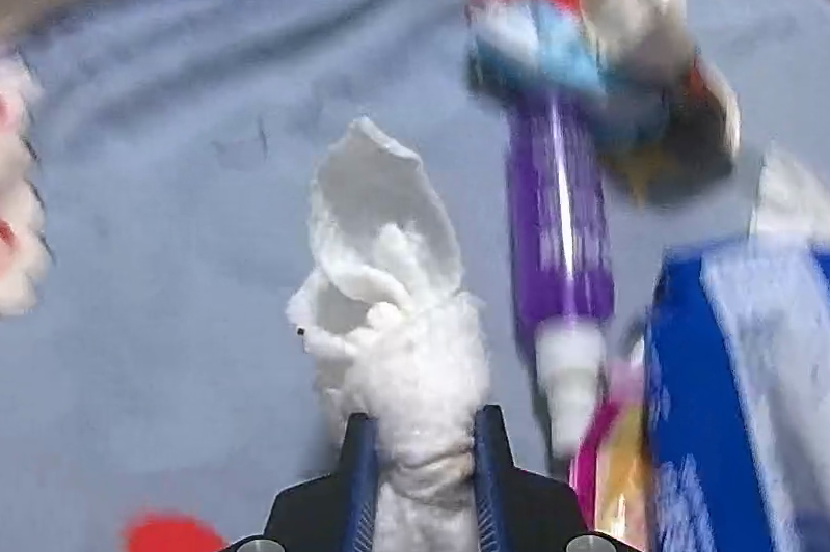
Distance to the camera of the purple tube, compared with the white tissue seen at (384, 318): farther.
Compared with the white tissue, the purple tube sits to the right in the photo.
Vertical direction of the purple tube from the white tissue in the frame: up
